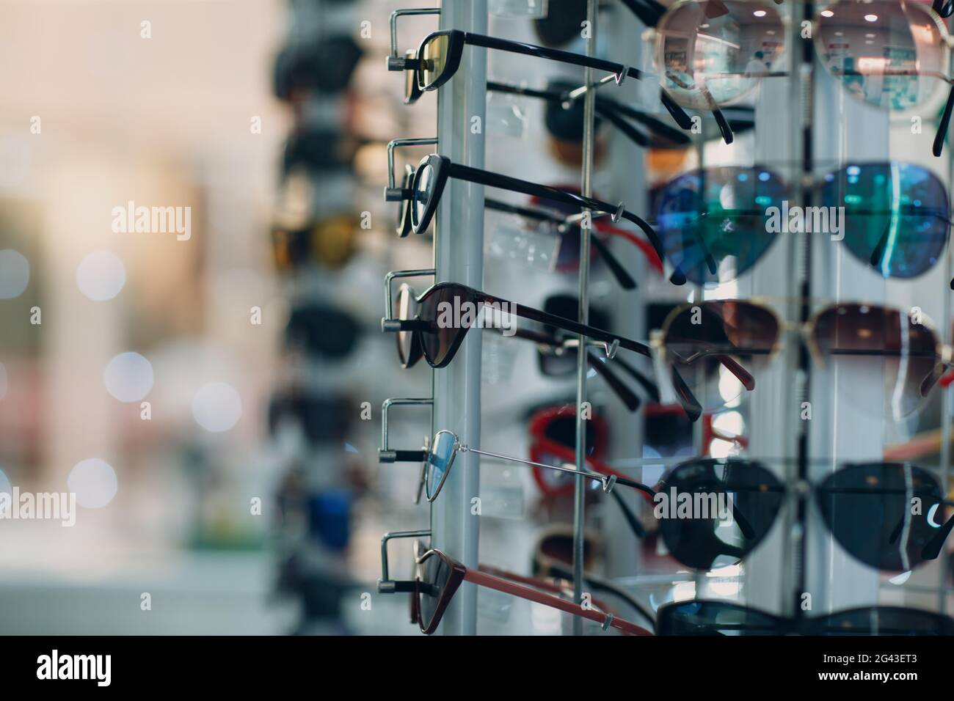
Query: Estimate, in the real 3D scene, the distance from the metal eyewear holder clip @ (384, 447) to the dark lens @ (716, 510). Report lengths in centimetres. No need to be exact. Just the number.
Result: 16
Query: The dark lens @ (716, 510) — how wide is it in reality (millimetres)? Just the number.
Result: 62
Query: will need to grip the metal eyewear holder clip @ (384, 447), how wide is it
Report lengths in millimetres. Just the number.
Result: 22
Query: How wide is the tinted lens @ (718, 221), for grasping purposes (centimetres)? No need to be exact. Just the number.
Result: 7
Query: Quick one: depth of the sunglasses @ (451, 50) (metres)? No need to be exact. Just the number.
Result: 0.55
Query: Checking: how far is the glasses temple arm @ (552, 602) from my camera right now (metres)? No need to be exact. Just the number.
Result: 0.59
